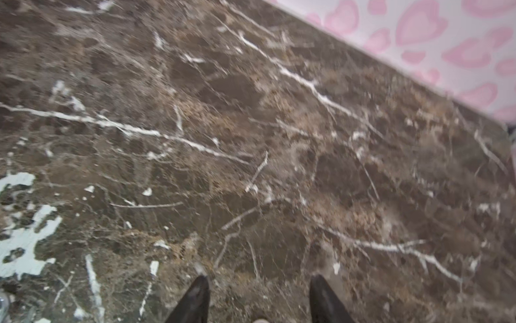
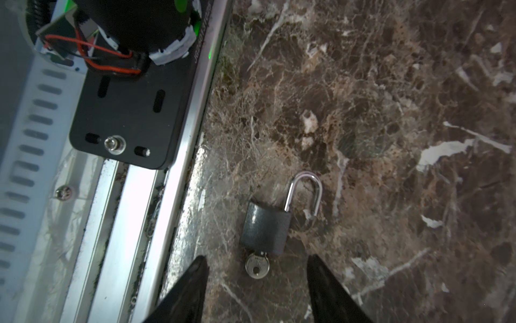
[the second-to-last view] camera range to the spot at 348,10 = 38.7 centimeters
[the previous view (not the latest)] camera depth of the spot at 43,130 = 22.7 centimeters
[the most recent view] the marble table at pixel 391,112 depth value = 14.1 centimeters
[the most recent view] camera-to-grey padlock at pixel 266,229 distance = 12.2 centimeters
